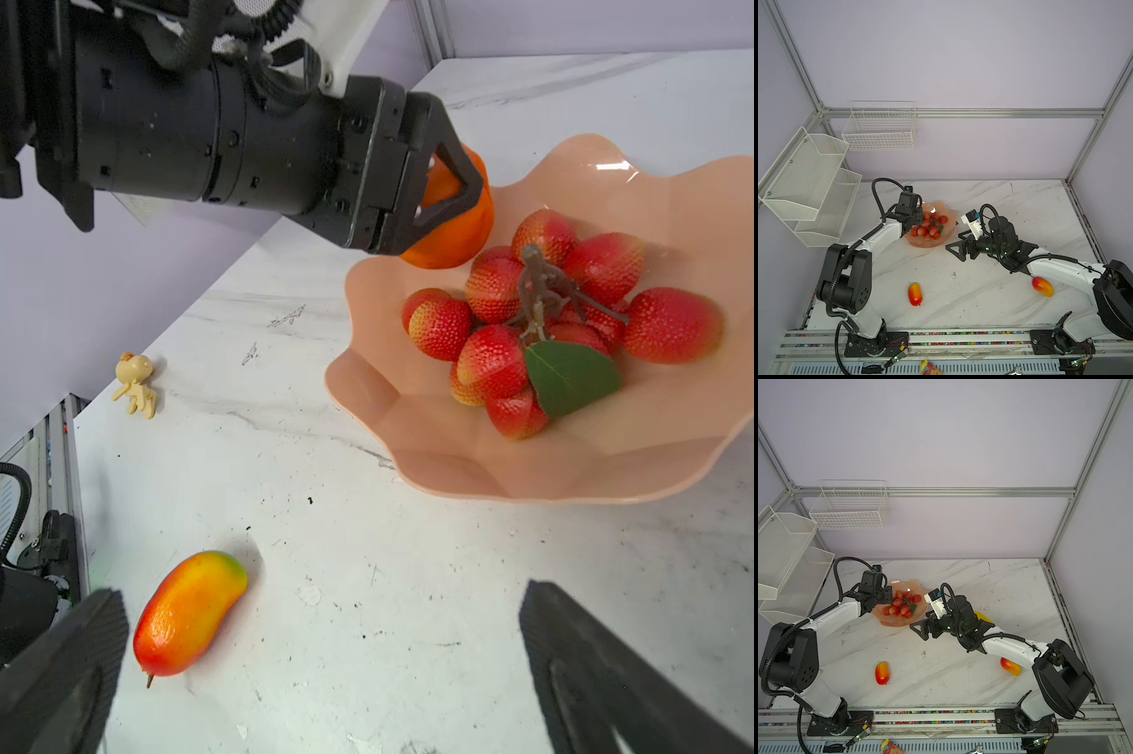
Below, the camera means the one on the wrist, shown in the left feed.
### What distance is the marble table at x=375, y=588 from the camera at? (Unit: cm)
Its depth is about 26.9 centimeters.

### What distance is the surface at x=114, y=622 from the camera at? (Unit: cm)
Its depth is about 8.9 centimeters.

### What distance is the surface at x=666, y=618 from the camera at? (Unit: cm)
Its depth is about 21.8 centimeters.

### What distance is the surface at x=595, y=538 from the camera at? (Unit: cm)
Its depth is about 24.4 centimeters.

### What distance is the surface at x=173, y=349 from the camera at? (Unit: cm)
Its depth is about 50.9 centimeters.

### What distance is the surface at x=50, y=439 from the camera at? (Unit: cm)
Its depth is about 51.6 centimeters.

### Pick the nearer of the surface at x=753, y=370 and the surface at x=130, y=421.
That's the surface at x=753, y=370.

